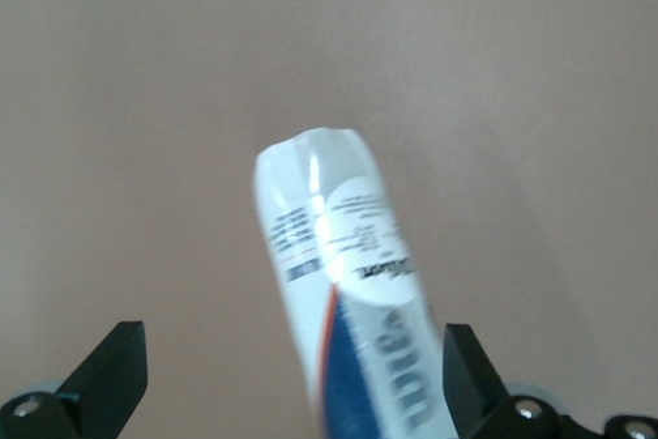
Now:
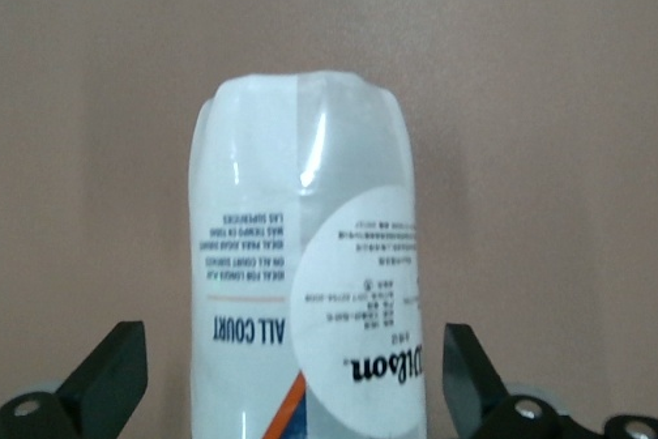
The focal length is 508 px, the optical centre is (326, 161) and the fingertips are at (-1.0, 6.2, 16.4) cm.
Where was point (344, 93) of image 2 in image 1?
[320, 138]
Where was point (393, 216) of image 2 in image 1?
[364, 192]
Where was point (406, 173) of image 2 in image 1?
[368, 168]
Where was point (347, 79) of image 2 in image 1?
[320, 130]
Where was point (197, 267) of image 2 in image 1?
[272, 250]
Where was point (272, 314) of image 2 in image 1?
[311, 257]
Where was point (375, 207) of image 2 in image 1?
[351, 189]
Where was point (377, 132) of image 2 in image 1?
[344, 152]
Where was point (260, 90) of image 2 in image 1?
[276, 151]
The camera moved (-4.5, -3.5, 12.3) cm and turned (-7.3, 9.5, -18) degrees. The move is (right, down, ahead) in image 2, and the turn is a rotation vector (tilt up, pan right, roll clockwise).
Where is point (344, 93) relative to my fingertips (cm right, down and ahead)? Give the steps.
Same point in image 1: (320, 138)
Lens distortion: small
Corrected for the turn = (320, 138) rotated by (7.3, -9.5, 18) degrees = (253, 58)
Parallax in x = 253 - 344 = -91 px
Pixels from centre = 253 - 326 = -73 px
Depth = (focal length * move right - pixels from centre * move ahead) / parallax = (508 * (-4.5) - (-73) * 12.3) / (-91) = (-2286 - (-897.9)) / (-91) = -1388.1 / (-91) = 15.3 cm
Right of the camera = (x - centre x) * depth / focal length = (344 - 326) * 15.3 / 508 = 0.5 cm
Down from the camera = (y - centre y) * depth / focal length = (93 - 161) * 15.3 / 508 = -2.0 cm
From the fingertips = (right, down, depth) - fingertips = (0.5, -2.0, 15.3) - (-1.0, 6.2, 16.4) = (1.5, -8.2, -1.1) cm
Would closing now pinch that exact spot? no
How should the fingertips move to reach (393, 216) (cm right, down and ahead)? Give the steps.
Same point in image 1: (364, 192)
Lens distortion: small
Corrected for the turn = (364, 192) rotated by (7.3, -9.5, 18) degrees = (280, 125)
Parallax in x = 280 - 393 = -113 px
Pixels from centre = 280 - 326 = -46 px
Depth = (focal length * move right - pixels from centre * move ahead) / parallax = (508 * (-4.5) - (-46) * 12.3) / (-113) = (-2286 - (-565.8)) / (-113) = -1720.2 / (-113) = 15.2 cm
Right of the camera = (x - centre x) * depth / focal length = (393 - 326) * 15.2 / 508 = 2.0 cm
Down from the camera = (y - centre y) * depth / focal length = (216 - 161) * 15.2 / 508 = 1.6 cm
From the fingertips = (right, down, depth) - fingertips = (2.0, 1.6, 15.2) - (-1.0, 6.2, 16.4) = (3.0, -4.6, -1.2) cm
Would closing now pinch that exact spot? no
